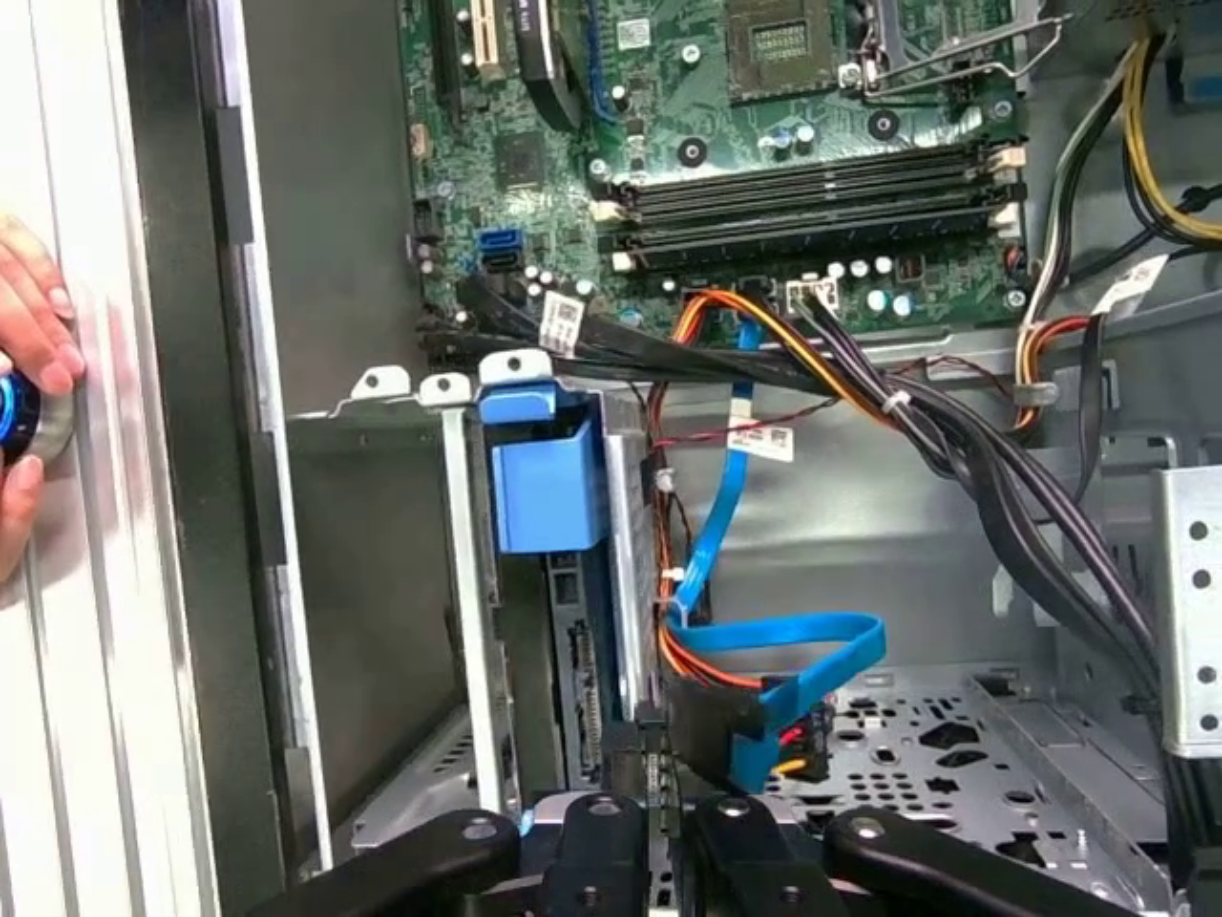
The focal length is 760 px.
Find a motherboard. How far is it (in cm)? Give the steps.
Position in the image: (621, 153)
Edges: (413, 167), (1020, 167)
Size in pixels = 1020 - 413 = 607 px
Physical size: about 24.1 cm
Depth = focal length * physical size / size in pixels = 760 * 24.1 / 607 = 30.2 cm
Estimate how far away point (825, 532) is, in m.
0.325
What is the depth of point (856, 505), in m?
0.322
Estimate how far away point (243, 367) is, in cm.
17.7
